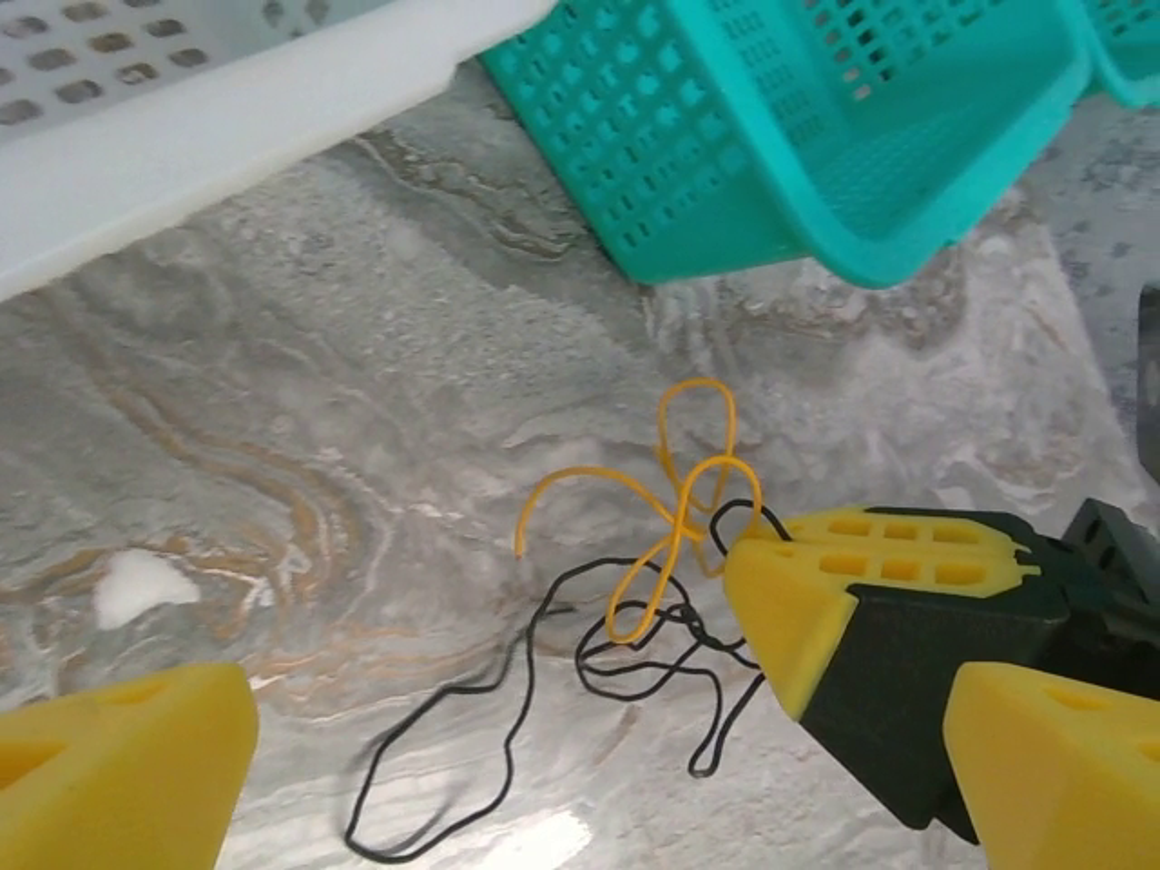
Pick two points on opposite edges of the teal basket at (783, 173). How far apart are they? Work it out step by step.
True size: about 19.1 cm
Edge pixels: (537, 143), (1046, 143)
Size in the image = 1046 - 537 = 509 px
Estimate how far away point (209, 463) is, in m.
0.188
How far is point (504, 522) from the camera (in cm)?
23.0
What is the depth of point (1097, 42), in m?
0.323
